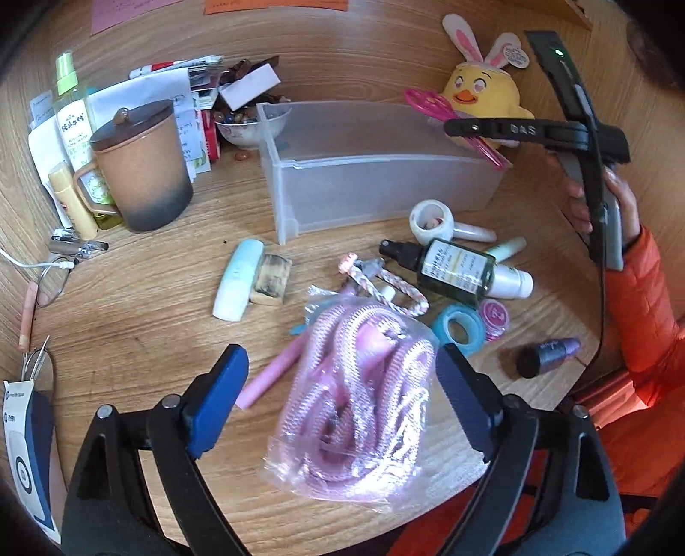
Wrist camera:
Do you think point (321,152) or point (228,243) is closer to the camera? Answer in a sentence.
Answer:
In the depth comparison of point (321,152) and point (228,243), the closer one is point (228,243).
Do you think point (141,167) or point (424,126) is closer to the camera? Answer in a sentence.
Answer:
In the depth comparison of point (141,167) and point (424,126), the closer one is point (141,167).
Do you think point (248,458) or point (433,290) is closer to the camera? Answer in a sentence.
Answer:
In the depth comparison of point (248,458) and point (433,290), the closer one is point (248,458).
Determine the distance from point (141,167) to point (424,126). (Unit: millimetres) Answer in a sentence.
Answer:
Measured point to point, point (141,167) and point (424,126) are 364 mm apart.
the depth at point (317,458)? (Unit: millimetres) Answer in a sentence.
Answer:
From where the picture was taken, point (317,458) is about 97 mm away.
